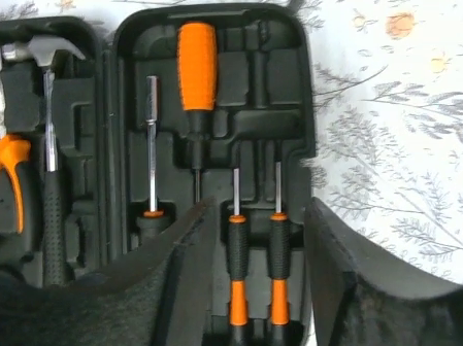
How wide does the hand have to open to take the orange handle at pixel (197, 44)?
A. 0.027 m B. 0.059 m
A
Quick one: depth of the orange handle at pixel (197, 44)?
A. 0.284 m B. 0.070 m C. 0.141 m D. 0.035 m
A
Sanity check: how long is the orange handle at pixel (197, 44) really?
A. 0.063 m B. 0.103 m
A
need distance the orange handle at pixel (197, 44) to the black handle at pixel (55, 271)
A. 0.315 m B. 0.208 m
B
